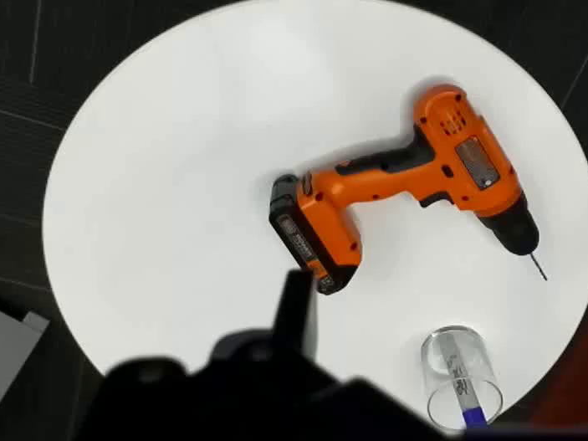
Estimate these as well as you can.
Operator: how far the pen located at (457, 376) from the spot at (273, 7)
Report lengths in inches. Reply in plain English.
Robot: Looks like 16.9 inches.
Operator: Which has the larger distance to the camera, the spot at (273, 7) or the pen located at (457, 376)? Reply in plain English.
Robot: The pen located at (457, 376), it's more distant.
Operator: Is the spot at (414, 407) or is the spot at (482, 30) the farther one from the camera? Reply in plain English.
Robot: The spot at (482, 30), I'd say.
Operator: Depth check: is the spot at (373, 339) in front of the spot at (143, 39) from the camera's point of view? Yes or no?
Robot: Yes.
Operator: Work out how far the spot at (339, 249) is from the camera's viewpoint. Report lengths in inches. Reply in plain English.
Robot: Somewhere near 22.9 inches.
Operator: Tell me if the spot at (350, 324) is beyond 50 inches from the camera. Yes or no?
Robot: No.
